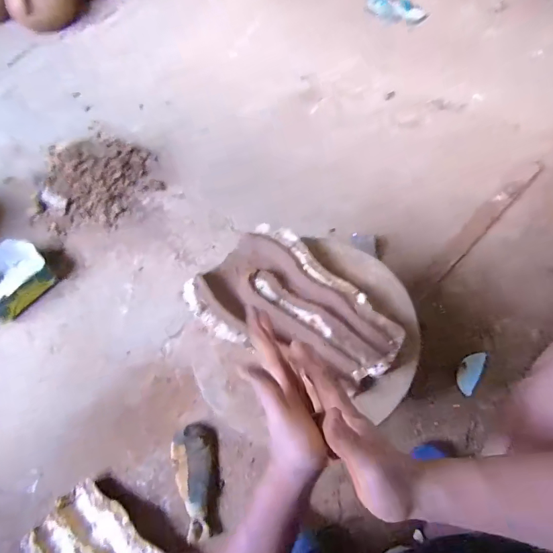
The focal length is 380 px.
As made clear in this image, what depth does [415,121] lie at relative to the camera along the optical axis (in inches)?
59.33

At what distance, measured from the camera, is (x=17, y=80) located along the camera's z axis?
155.9 centimetres

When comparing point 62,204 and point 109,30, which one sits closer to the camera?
point 62,204

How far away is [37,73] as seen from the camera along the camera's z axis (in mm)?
1577

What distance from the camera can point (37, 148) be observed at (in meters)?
1.62

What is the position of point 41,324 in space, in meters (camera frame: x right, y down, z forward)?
(-0.632, 0.134, 1.056)

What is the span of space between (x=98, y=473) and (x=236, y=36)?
1.68 m

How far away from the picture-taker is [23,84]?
1565 millimetres

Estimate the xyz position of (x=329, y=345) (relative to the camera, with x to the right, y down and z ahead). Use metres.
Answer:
(0.086, 0.112, 0.598)

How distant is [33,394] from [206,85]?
1.25 meters

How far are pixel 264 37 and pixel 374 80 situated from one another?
1.631ft

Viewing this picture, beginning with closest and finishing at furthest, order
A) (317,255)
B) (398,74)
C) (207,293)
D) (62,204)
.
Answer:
(207,293), (317,255), (62,204), (398,74)

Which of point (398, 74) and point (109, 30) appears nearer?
point (398, 74)

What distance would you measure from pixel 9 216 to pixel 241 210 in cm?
81.9

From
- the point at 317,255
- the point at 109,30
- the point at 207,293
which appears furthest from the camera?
the point at 109,30

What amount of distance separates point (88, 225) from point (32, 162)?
64.4cm

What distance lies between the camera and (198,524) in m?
0.73

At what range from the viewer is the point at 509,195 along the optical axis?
112.1cm

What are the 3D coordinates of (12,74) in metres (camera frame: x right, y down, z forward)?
(-0.987, -0.749, 1.556)

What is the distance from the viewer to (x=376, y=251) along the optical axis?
1.05 m

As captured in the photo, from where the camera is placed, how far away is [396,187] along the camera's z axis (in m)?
1.60

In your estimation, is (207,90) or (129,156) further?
(207,90)

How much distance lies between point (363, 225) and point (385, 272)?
3.329 feet
